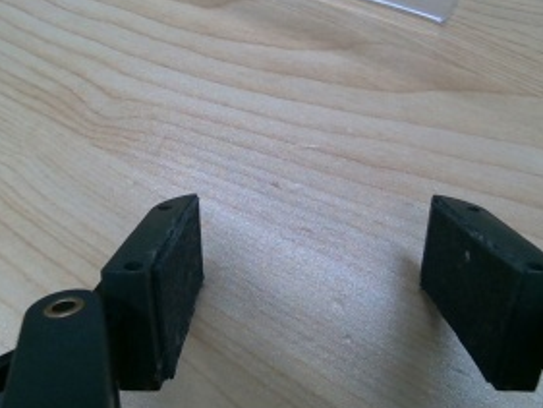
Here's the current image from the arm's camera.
Q1. Check whether the distance from the camera to the spot at (470,350) exceeds 10 cm. Write 1 for yes and 0 for no.
A1. 0

Q2. camera to the spot at (302,33) distance pls
Report lengths in cm.
A2. 15.8

Q3. From where this photo was taken, how far away is the spot at (312,10), in cm?
A3. 16.4

Q4. how much farther is the spot at (346,24) compared to the spot at (408,171)
Report lengths in cm.
A4. 3.2

Q5. Range to the spot at (312,176), in cm?
A5. 12.7

Q6. Roughly how far is the spot at (312,10) from the spot at (408,171) in the actual scene, in cm?
A6. 7.9

